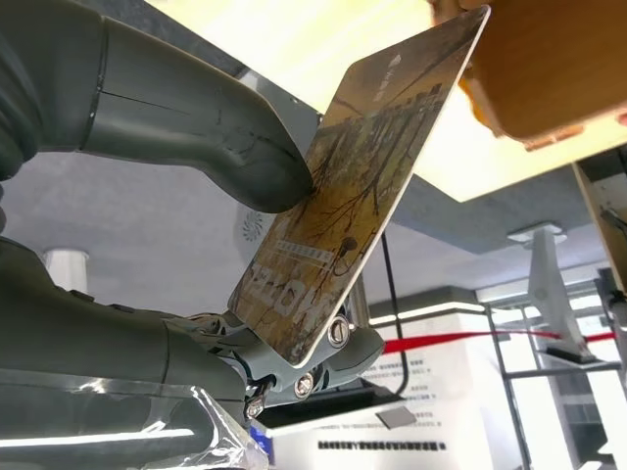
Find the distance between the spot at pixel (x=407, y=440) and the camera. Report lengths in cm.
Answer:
451.2 centimeters
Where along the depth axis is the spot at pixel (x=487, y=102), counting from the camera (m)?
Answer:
0.164 meters
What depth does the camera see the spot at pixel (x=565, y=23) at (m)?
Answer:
0.154 meters
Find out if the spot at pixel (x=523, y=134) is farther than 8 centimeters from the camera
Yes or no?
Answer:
yes
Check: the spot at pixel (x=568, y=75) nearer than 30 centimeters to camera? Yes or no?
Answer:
yes
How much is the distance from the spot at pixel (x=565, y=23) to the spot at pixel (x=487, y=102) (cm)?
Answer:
3.5 centimeters
